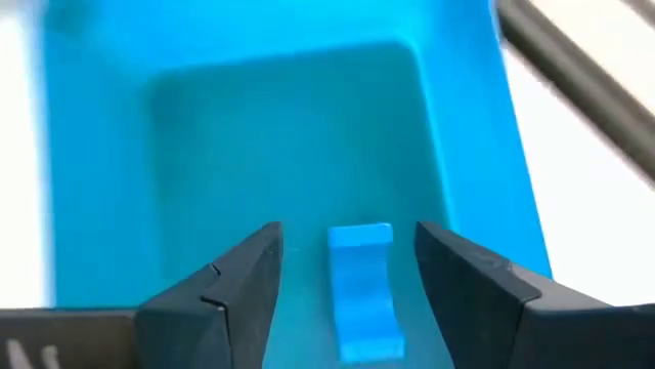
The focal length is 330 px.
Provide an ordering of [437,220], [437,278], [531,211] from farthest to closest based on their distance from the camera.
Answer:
[437,220] → [531,211] → [437,278]

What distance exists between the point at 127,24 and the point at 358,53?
0.12 metres

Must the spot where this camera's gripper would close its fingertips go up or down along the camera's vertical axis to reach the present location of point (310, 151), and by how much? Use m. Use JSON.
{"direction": "up", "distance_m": 0.037}

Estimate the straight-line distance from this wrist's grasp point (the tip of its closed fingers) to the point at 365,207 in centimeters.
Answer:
7.9

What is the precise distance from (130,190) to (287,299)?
98 mm

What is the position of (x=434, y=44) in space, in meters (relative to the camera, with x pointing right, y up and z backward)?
(0.060, 0.076, -0.182)

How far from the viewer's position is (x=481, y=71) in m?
0.15

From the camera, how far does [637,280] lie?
0.18 meters

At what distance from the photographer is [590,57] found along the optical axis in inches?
7.44

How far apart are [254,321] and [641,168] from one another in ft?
0.76

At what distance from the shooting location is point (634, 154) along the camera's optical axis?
0.19 m

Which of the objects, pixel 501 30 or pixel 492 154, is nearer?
pixel 492 154

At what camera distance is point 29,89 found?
193 millimetres

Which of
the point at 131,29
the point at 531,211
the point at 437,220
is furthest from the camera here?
the point at 437,220

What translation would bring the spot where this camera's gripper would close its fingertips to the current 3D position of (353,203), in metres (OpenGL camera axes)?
(0.005, 0.007, -0.078)

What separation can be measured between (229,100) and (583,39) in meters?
0.21

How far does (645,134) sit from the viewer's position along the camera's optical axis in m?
0.18

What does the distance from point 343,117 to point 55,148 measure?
0.13 meters

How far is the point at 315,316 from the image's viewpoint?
179mm

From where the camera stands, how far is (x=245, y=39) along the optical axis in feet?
0.58

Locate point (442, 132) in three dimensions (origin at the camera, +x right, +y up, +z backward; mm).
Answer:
(66, 28, -187)

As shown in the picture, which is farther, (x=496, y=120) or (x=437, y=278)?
(x=496, y=120)

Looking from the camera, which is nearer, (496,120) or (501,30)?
(496,120)

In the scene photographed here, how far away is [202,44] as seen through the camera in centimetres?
17.4

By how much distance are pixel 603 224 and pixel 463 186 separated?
8.8cm

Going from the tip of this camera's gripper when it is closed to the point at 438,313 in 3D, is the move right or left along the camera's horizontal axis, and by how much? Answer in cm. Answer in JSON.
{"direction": "right", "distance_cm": 2.1}

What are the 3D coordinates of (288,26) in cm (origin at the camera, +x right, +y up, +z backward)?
(-1.9, 8.1, -17.3)
